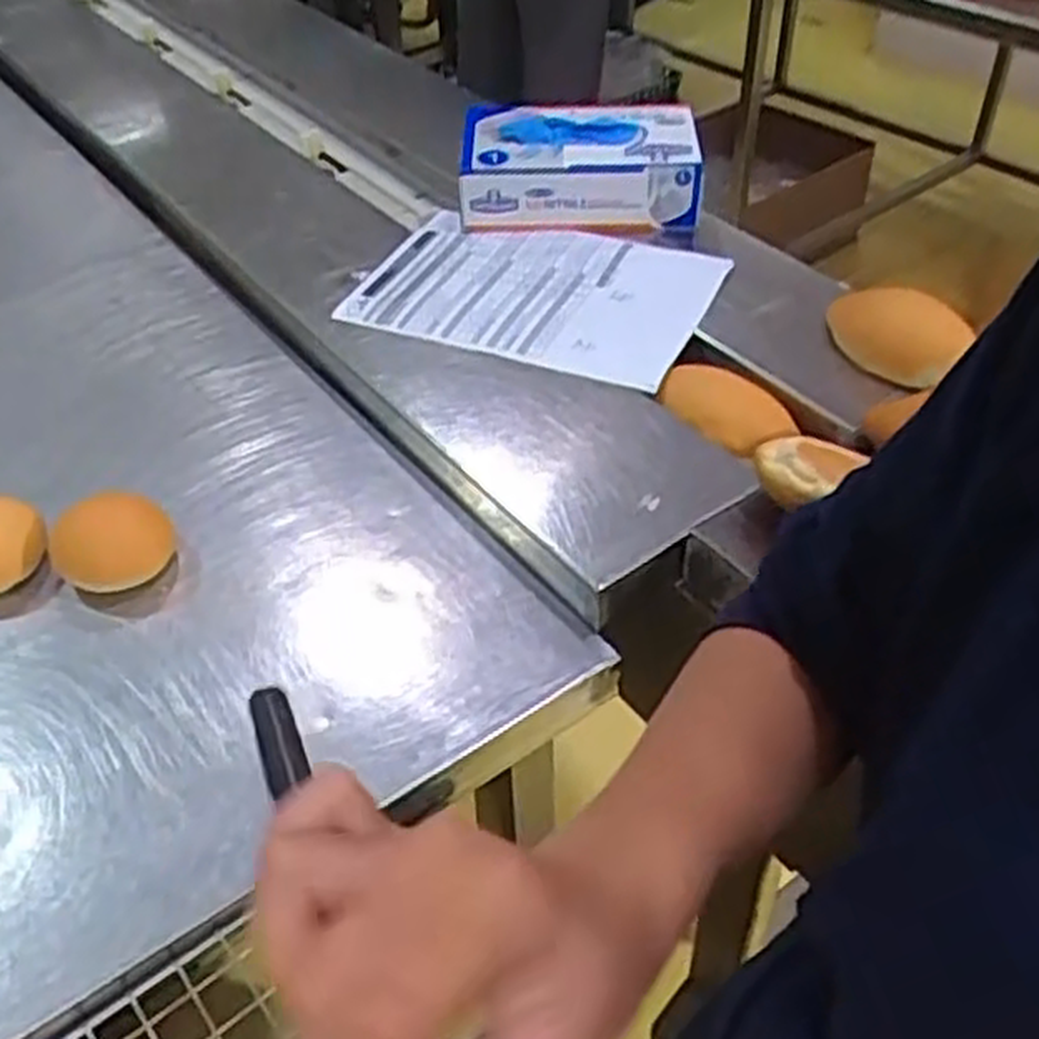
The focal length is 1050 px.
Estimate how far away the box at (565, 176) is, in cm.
98.5
